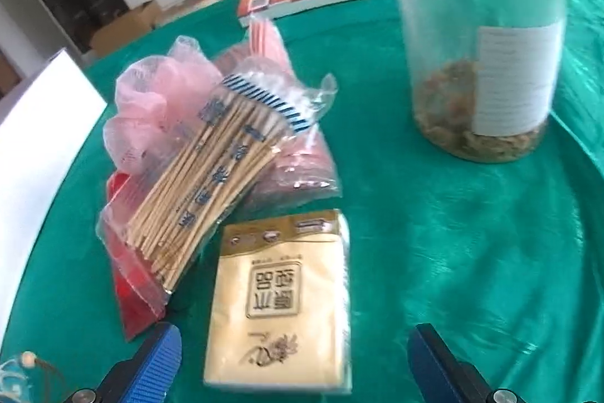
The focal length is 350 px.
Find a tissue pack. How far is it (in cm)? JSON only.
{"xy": [281, 306], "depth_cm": 13.1}
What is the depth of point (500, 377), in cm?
11.0
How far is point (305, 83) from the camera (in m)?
0.245
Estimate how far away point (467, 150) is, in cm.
15.6
